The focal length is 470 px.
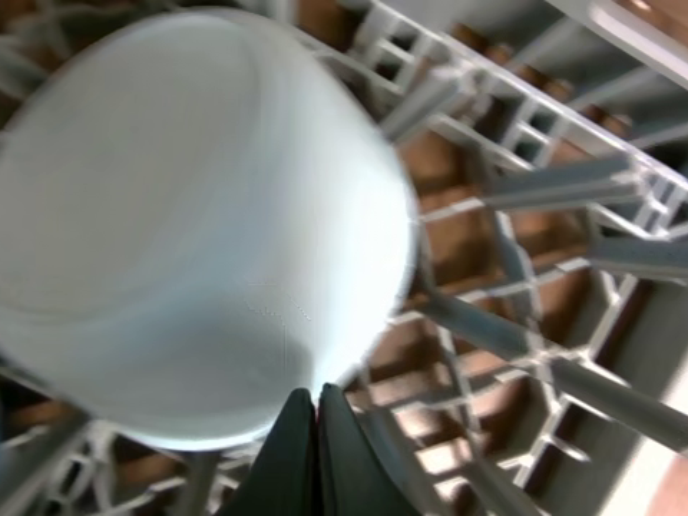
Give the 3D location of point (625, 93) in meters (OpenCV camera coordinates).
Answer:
(0.110, -0.064, 0.190)

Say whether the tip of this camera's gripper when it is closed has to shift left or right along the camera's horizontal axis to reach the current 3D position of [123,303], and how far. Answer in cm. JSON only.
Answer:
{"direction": "left", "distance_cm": 3.8}

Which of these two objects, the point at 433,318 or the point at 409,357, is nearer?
the point at 433,318

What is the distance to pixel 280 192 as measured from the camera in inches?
3.74

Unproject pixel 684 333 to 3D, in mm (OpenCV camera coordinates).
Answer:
(145, 32, 209)

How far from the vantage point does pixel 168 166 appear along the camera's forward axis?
0.325 ft

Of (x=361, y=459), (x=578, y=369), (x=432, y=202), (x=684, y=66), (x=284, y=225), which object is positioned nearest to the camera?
(x=361, y=459)

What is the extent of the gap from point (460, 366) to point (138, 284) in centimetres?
14.9

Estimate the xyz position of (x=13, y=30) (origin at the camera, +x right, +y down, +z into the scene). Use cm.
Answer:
(-12.9, -8.9, 17.0)

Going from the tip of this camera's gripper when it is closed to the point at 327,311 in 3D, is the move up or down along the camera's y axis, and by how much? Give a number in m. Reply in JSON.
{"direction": "up", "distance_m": 0.023}

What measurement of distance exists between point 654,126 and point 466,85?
4.95 inches

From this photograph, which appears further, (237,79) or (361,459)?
(237,79)

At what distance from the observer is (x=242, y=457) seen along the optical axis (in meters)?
0.193

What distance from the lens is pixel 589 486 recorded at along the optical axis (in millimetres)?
214

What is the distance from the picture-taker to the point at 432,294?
195mm

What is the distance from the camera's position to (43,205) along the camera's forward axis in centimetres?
10.3

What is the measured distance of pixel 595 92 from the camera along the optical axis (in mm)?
194

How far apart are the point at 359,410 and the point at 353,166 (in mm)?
131

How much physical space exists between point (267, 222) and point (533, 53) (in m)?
0.147

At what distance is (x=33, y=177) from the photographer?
0.107 m

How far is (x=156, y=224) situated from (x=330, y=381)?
0.168ft

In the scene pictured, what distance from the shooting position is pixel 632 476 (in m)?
0.207

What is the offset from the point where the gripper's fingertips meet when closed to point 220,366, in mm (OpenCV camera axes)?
(-18, -12, 2)

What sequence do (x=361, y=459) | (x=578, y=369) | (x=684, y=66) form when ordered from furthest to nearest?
(x=578, y=369), (x=684, y=66), (x=361, y=459)

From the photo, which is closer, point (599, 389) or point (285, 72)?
point (285, 72)

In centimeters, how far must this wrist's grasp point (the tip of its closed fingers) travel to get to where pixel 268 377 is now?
1.3

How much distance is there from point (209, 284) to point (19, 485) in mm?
96
